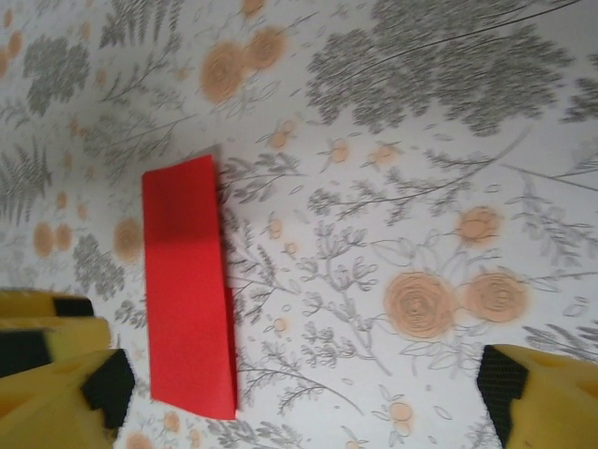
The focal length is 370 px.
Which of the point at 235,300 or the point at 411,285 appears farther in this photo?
the point at 235,300

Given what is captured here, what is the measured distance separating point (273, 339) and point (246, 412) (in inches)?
2.48

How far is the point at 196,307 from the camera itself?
0.953ft

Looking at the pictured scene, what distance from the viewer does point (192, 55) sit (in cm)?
29.6

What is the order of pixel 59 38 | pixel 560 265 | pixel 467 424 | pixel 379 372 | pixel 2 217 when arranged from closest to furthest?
pixel 560 265 → pixel 467 424 → pixel 379 372 → pixel 59 38 → pixel 2 217

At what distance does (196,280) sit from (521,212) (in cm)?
22.8

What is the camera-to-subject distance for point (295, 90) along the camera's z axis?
0.820 feet

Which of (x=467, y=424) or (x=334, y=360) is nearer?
(x=467, y=424)

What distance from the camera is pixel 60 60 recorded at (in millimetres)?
390

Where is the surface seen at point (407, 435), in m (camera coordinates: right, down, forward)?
(0.064, 0.125, 0.214)

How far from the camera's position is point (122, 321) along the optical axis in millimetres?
341

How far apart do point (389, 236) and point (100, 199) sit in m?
0.28

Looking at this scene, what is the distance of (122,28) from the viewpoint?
0.34 metres

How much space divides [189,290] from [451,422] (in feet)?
0.67

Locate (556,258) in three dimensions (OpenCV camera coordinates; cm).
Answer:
(12.8, 1.7, 17.9)

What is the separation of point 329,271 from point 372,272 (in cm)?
2.9

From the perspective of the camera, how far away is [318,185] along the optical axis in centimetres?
24.2

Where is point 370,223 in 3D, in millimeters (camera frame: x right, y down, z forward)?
(44, -1, 225)

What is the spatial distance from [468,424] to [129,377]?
0.608 ft

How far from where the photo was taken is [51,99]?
399 mm

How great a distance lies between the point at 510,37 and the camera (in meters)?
0.19

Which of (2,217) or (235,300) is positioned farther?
(2,217)

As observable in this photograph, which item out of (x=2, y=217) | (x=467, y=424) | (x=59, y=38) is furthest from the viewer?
(x=2, y=217)
